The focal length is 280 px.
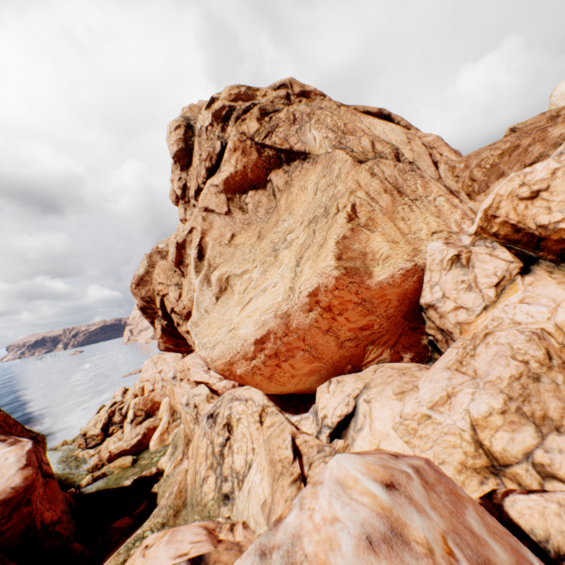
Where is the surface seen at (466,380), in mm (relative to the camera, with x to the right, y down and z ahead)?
(5294, 2806, 8125)

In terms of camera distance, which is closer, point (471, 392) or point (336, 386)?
point (471, 392)

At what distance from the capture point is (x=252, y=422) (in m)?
14.1

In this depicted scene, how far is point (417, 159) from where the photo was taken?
787 inches

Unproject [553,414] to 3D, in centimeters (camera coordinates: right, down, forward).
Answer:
(612, 298, 639)

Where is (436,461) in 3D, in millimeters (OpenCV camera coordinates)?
(3917, 4546, 7184)

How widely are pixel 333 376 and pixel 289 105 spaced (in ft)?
69.2

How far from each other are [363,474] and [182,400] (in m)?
32.4

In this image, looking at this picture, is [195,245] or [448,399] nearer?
[448,399]

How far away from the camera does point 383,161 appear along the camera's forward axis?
17.8m

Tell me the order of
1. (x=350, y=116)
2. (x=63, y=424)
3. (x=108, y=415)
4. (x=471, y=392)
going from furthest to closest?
(x=63, y=424), (x=108, y=415), (x=350, y=116), (x=471, y=392)

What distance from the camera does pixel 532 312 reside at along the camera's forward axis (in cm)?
838

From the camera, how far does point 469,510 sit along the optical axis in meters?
3.74

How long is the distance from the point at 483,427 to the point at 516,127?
2468 centimetres

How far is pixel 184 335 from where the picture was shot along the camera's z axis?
2184cm

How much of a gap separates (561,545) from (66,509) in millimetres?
23718

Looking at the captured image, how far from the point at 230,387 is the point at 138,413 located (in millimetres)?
25055

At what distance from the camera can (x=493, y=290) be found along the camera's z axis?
422 inches

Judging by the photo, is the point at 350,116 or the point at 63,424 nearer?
the point at 350,116

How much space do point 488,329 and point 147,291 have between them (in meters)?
33.9

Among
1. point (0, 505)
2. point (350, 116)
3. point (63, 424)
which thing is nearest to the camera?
point (0, 505)

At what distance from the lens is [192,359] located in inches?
1153

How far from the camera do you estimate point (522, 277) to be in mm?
10211
